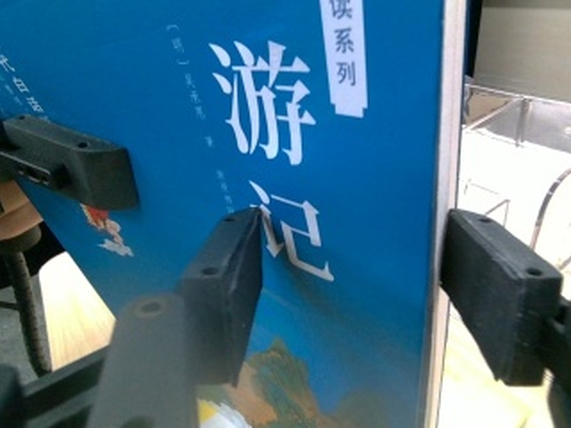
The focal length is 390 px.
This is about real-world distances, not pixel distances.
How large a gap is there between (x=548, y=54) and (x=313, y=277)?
5.299 ft

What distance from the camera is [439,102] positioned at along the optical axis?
0.191 feet

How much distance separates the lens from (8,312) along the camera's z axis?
1.59m

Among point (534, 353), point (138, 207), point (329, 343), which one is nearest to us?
point (534, 353)

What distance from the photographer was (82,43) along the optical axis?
119 millimetres

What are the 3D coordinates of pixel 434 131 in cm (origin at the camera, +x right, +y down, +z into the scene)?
(2.4, -1.3, 6.1)

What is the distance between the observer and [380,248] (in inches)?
3.17

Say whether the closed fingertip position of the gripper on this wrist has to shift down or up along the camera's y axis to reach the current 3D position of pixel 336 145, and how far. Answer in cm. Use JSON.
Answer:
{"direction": "up", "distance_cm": 1.9}

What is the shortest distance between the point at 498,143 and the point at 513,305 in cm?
33.1

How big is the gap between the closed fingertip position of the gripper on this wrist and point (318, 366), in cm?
5.7

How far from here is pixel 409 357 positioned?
9.1 cm

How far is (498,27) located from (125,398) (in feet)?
5.46

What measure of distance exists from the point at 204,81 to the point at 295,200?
0.04 m

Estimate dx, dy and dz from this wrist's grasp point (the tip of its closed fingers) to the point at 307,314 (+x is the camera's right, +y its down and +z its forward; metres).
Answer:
(-0.012, 0.024, 0.006)

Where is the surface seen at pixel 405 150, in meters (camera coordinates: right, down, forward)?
(0.021, -0.011, 0.066)

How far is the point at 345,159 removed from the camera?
0.07m

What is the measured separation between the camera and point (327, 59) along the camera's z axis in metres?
0.07

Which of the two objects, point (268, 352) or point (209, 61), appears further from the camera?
point (268, 352)

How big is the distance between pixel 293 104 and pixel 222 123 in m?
0.02

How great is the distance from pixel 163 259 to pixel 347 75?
131 mm

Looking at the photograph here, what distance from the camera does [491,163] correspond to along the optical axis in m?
0.36

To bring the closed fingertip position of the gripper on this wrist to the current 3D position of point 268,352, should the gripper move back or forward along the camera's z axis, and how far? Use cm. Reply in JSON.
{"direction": "forward", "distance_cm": 5.5}

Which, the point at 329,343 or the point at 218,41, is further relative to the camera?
the point at 329,343

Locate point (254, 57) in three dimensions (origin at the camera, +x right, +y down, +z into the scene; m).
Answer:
(-0.006, -0.029, 0.073)

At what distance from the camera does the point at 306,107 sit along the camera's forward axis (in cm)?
7.3

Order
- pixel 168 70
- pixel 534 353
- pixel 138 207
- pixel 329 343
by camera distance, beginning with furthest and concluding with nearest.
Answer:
pixel 138 207 → pixel 329 343 → pixel 168 70 → pixel 534 353
